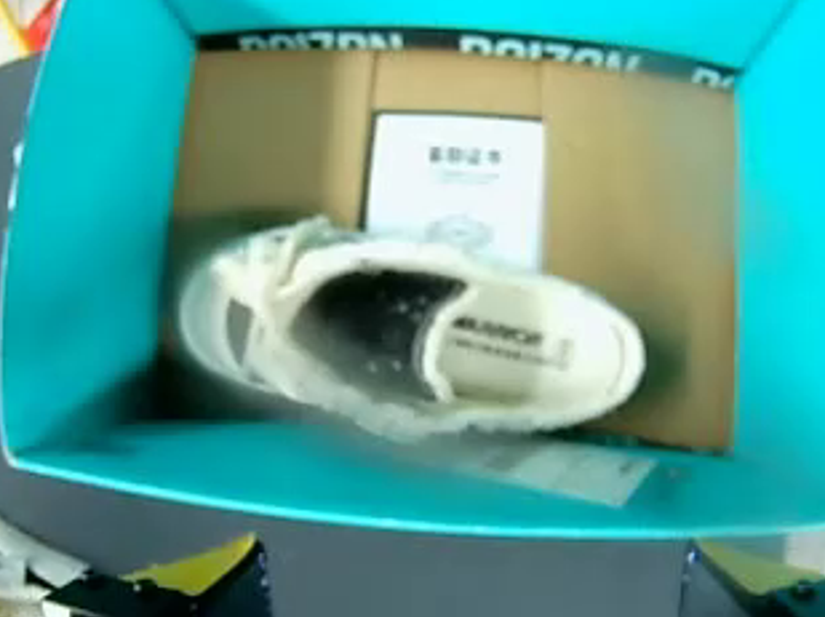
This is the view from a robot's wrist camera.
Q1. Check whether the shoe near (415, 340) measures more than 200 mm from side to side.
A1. no

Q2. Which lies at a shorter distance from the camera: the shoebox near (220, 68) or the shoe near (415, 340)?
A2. the shoe

